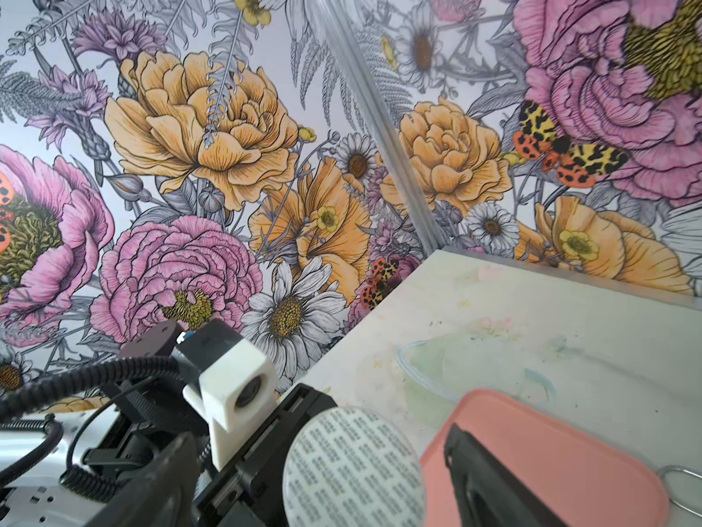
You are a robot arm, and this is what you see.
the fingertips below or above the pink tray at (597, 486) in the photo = Above.
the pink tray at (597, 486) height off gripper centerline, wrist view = Down: 25.3 centimetres.
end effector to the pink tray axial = 13.5 centimetres.
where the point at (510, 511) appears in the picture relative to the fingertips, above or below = Below.
